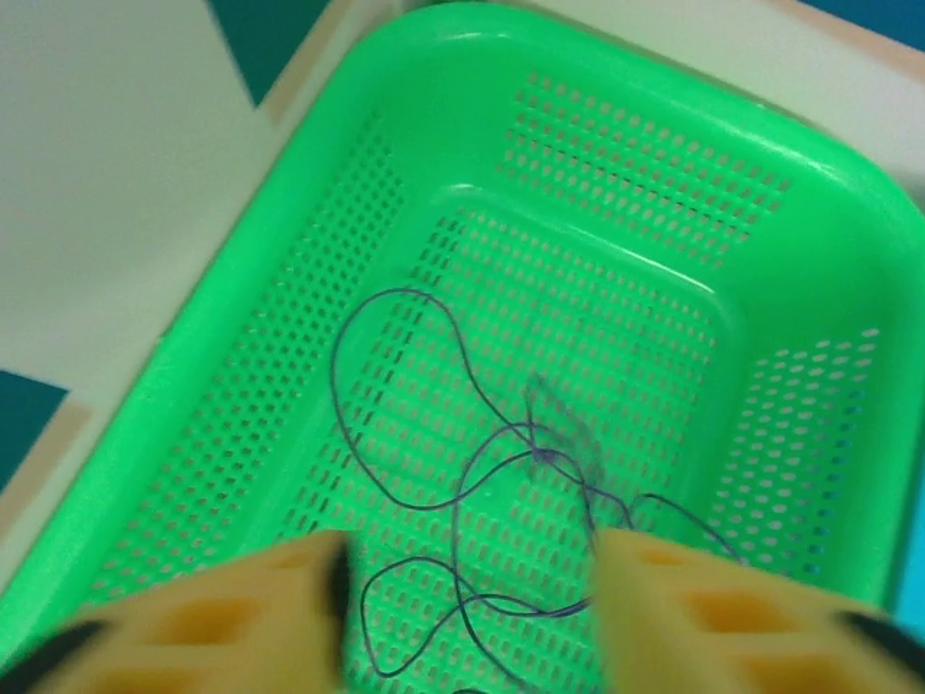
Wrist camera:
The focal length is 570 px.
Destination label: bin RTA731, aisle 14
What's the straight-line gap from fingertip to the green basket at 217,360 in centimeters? 14.2 cm
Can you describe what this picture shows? A yellow two-fingered gripper is over a green plastic basket with holes, which has a thin, dark, tangled cord and a small sheer piece of material inside.
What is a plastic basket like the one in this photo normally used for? Holding or storing small items
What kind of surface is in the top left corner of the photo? It is a pale surface with dark teal shapes on it.
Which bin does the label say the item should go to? RTA731
